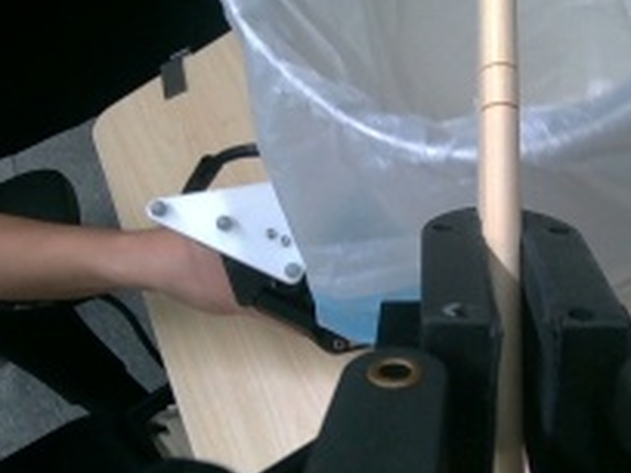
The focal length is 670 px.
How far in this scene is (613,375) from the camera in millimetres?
70

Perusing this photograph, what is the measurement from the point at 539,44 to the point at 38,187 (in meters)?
0.396

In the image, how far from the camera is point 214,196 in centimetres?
30.2

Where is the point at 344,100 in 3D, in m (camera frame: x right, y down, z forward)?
(0.009, -0.038, 0.187)

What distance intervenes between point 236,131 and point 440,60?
0.242 metres

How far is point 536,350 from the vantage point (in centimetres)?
7.8

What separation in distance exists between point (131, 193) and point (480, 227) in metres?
0.495

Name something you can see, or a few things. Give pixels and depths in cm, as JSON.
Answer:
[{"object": "wooden chopstick", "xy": [499, 13], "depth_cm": 12.5}]

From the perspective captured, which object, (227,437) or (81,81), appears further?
(81,81)

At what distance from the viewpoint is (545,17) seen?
1.194ft

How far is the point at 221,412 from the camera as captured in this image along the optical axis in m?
0.439

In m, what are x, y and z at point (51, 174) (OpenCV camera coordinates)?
(-0.206, -0.050, 0.572)

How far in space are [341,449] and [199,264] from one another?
334 millimetres

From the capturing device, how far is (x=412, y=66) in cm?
33.5

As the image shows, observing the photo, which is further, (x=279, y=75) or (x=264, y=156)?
(x=264, y=156)

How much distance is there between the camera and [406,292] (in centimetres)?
24.7

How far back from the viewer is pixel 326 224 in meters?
0.232

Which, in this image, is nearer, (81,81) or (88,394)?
(88,394)
